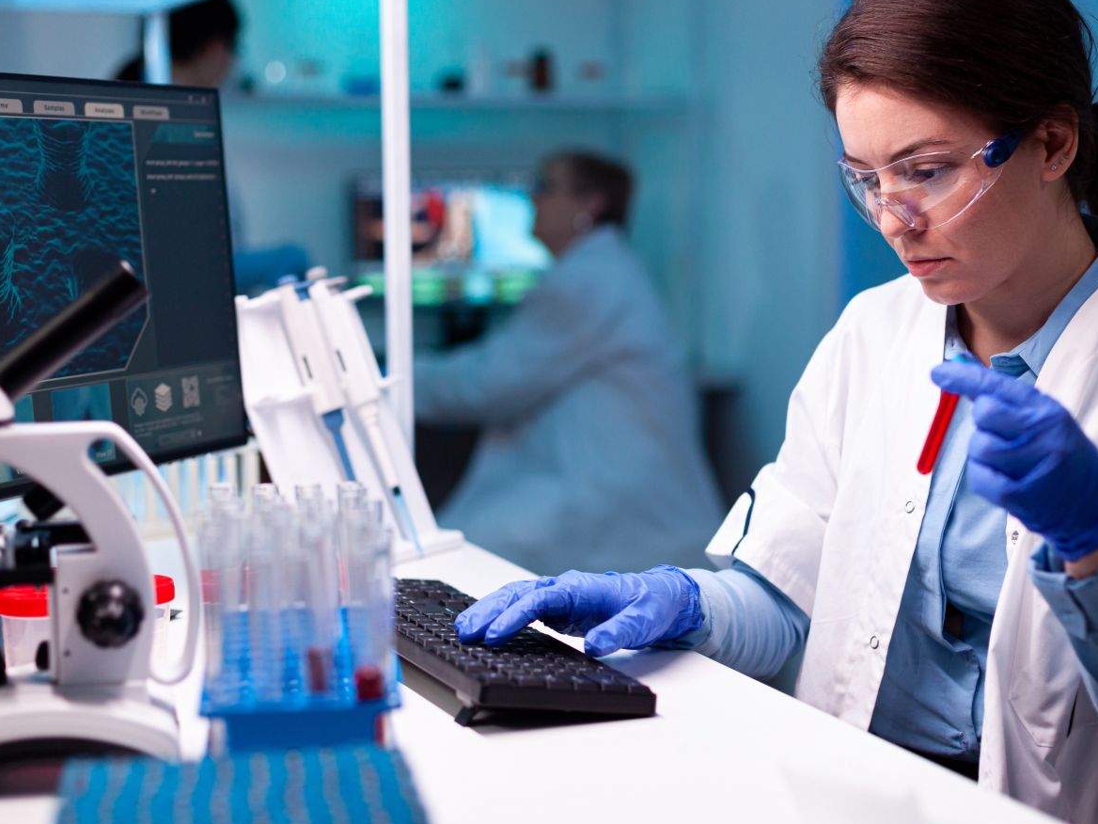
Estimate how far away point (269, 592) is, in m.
0.905
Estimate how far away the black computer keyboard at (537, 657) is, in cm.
109.6
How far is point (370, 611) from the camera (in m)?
0.921
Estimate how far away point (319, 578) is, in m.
0.914
